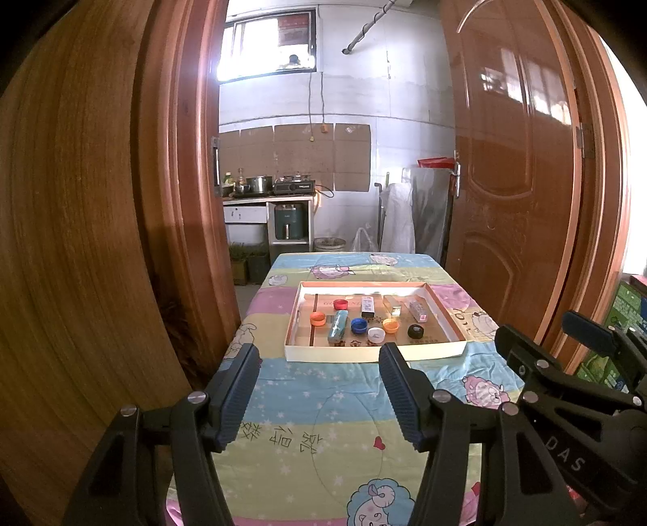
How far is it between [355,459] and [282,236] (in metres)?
1.880

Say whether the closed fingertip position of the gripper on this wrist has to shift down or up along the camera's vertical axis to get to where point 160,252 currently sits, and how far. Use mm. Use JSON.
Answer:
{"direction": "up", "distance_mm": 76}

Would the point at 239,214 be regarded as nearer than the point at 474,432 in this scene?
No

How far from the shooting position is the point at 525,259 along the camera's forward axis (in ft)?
1.945

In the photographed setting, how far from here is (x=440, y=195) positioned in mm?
1394

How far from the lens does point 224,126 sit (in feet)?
6.375

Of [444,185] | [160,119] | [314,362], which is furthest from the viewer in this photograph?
[444,185]

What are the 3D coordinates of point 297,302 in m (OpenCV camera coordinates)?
(-0.048, 0.040, 0.513)

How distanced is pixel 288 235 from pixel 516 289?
1664 mm

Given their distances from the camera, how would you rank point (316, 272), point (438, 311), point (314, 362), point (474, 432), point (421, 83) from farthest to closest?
point (421, 83), point (316, 272), point (438, 311), point (314, 362), point (474, 432)

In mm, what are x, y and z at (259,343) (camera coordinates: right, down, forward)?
(-105, 105, 409)

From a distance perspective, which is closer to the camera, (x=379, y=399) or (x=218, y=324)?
(x=379, y=399)

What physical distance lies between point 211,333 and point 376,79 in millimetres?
2520

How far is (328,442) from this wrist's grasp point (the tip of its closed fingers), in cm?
19.0

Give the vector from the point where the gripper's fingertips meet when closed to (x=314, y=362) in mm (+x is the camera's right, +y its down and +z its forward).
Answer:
(-9, 89, 242)

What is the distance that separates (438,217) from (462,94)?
883 millimetres

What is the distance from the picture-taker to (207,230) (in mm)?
341

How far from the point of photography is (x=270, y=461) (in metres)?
0.219

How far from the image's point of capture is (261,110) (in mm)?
1884

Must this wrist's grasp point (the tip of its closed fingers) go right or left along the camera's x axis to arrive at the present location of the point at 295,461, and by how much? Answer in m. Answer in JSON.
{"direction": "left", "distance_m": 0.027}

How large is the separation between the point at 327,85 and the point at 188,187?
2280mm

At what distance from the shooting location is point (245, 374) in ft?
0.318

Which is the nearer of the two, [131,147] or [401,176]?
[131,147]

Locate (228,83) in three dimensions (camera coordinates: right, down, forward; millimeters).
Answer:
(-913, -1975, 1737)

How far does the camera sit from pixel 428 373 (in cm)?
33.3

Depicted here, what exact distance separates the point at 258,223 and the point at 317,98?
132.4 centimetres

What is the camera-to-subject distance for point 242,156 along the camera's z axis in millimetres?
2071
